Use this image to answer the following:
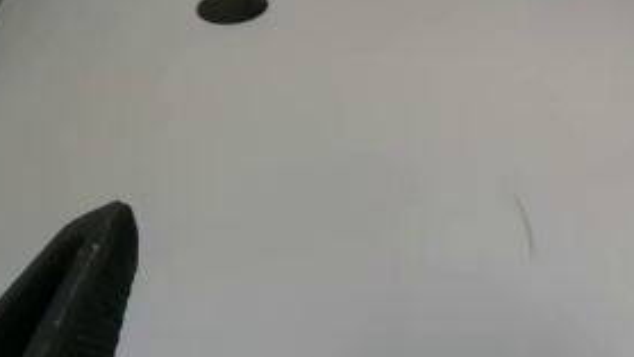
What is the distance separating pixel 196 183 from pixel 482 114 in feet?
0.642

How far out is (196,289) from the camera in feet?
1.293

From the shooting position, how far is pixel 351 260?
15.90 inches

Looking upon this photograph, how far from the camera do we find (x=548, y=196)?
0.433 m

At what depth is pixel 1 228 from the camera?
0.440m

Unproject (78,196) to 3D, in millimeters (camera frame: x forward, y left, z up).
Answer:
(458, 145, -12)

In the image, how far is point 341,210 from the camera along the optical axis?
1.428 feet

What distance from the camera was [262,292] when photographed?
1.279ft

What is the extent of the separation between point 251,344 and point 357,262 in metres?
0.077

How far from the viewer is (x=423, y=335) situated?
1.186 feet

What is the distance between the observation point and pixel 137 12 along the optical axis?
629mm

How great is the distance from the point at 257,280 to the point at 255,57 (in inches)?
8.80

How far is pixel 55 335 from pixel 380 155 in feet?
1.271

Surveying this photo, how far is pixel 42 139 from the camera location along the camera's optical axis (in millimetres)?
503

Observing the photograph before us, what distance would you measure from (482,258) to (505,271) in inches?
0.60

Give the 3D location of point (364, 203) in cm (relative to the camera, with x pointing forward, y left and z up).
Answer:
(43.8, -2.9, -1.5)

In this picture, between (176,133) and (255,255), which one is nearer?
(255,255)

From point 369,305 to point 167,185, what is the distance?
158mm

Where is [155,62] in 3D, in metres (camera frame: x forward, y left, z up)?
(0.569, 0.120, 0.085)

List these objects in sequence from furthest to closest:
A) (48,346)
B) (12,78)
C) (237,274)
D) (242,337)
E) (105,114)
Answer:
(12,78)
(105,114)
(237,274)
(242,337)
(48,346)

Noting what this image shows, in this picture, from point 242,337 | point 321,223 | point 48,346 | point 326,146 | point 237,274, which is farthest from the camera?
point 326,146

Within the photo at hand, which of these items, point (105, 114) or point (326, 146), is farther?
point (105, 114)

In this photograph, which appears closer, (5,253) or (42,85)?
(5,253)
